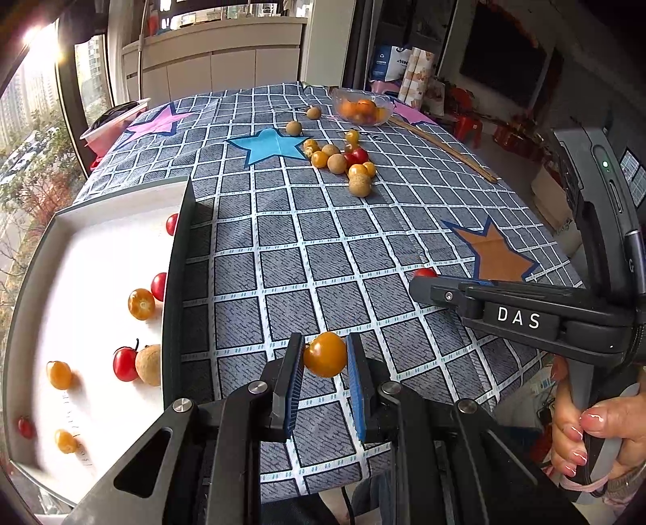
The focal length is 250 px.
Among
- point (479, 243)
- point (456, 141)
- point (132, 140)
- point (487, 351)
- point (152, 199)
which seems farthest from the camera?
point (456, 141)

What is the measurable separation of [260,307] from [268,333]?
21mm

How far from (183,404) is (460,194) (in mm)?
382

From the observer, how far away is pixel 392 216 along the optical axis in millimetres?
252

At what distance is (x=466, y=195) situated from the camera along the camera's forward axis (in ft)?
1.031

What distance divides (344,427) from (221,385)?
0.268 feet

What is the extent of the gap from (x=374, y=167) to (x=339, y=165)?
0.046 meters

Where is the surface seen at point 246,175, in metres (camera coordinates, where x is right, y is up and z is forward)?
(-0.094, 0.120, 0.269)

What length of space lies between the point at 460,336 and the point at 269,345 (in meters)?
0.149

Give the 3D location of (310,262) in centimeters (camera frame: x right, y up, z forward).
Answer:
(-1.3, 1.2, 20.6)

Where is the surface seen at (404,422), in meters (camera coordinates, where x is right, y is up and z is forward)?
(0.023, -0.043, 0.063)

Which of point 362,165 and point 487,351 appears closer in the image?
point 487,351

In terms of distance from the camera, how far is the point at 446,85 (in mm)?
1636

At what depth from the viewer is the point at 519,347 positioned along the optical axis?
0.171m

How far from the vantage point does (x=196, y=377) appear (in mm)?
139

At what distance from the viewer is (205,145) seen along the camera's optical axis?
0.311 metres

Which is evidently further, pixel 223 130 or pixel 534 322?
pixel 223 130

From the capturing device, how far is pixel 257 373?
14.7cm

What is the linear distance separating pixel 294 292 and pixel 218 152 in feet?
0.818

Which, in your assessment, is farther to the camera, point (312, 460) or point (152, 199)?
point (152, 199)

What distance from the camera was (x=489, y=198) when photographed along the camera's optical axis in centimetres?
32.7

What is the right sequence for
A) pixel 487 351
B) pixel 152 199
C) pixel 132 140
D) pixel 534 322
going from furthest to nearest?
1. pixel 132 140
2. pixel 152 199
3. pixel 487 351
4. pixel 534 322

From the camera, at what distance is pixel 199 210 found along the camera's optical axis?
22.7 cm
